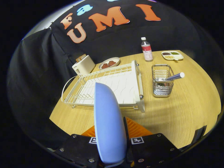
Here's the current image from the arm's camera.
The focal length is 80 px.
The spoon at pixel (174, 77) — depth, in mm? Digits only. 132
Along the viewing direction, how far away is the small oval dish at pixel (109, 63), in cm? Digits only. 62
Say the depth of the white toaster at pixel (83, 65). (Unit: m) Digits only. 0.59
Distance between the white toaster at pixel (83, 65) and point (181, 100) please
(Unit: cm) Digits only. 67
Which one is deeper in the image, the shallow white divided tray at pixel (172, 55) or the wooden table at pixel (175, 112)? shallow white divided tray
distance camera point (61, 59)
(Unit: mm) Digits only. 854
